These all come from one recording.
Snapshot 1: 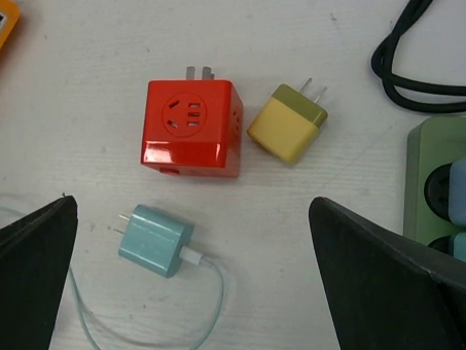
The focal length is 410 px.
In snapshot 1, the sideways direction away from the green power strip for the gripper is left.
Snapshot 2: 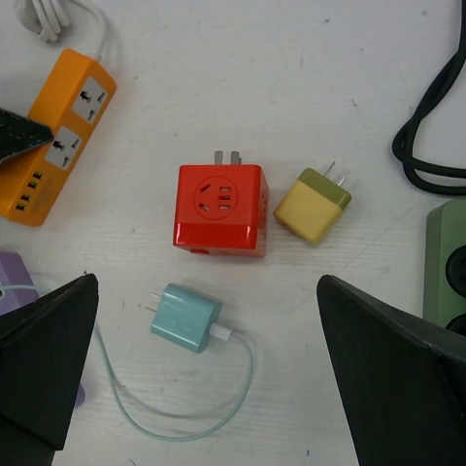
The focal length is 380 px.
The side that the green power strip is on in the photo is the right.
